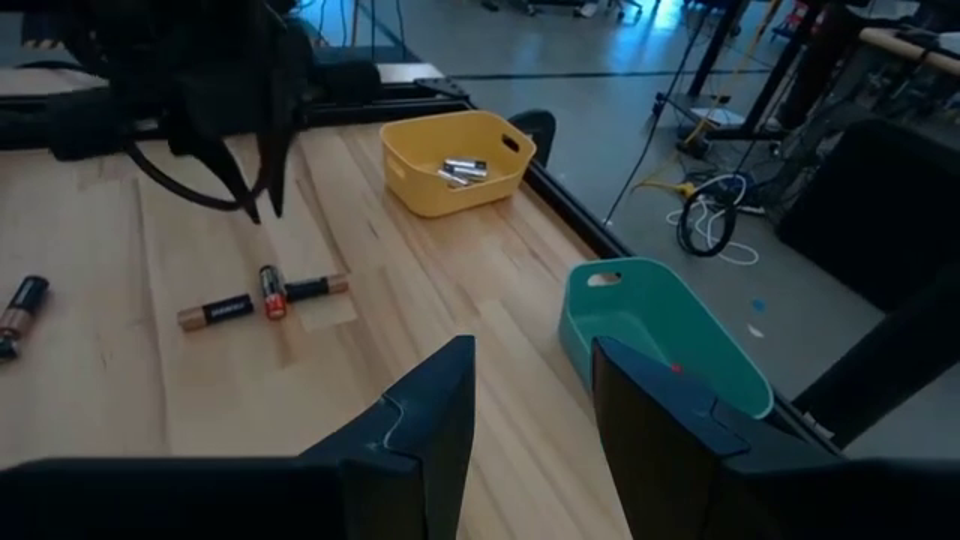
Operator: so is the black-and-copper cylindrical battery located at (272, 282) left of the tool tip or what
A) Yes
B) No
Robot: A
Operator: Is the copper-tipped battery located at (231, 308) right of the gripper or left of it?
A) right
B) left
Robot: B
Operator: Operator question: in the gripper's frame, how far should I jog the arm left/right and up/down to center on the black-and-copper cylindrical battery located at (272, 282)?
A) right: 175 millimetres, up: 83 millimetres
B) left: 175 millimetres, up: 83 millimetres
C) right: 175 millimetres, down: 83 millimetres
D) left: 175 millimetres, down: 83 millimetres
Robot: D
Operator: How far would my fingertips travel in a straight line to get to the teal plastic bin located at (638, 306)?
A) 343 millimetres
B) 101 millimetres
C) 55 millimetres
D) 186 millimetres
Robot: A
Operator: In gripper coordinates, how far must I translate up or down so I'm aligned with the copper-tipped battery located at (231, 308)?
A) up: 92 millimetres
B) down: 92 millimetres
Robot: B
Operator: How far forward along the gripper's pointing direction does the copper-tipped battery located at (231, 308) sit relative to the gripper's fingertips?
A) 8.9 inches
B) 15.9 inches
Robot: A
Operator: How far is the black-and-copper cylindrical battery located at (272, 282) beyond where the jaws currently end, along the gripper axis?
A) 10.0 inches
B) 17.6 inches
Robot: A
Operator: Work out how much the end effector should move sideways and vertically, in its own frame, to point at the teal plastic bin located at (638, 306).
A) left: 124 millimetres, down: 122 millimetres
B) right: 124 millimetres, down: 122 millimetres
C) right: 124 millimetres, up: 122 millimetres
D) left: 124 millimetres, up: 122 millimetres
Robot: B
